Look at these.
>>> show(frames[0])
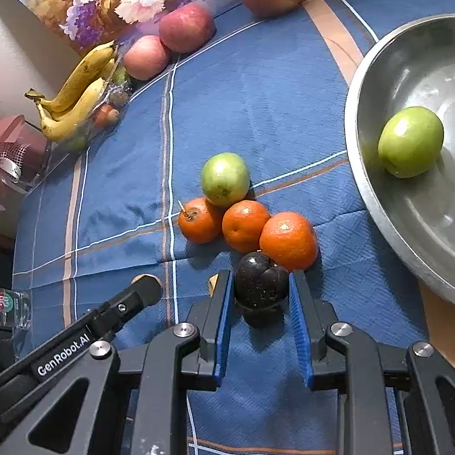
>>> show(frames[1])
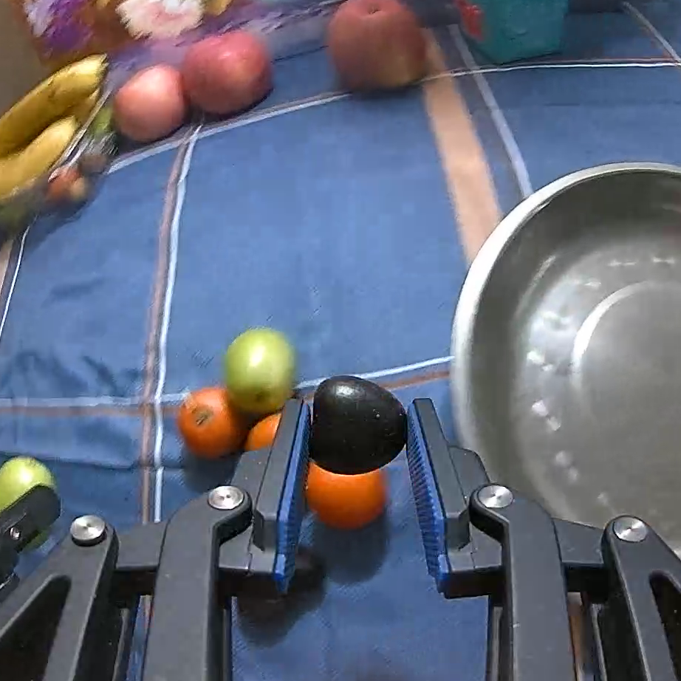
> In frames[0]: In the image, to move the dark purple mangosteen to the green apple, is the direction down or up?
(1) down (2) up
2
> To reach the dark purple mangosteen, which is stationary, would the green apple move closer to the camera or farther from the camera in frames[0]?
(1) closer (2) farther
1
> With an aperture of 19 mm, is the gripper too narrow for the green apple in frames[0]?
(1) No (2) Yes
2
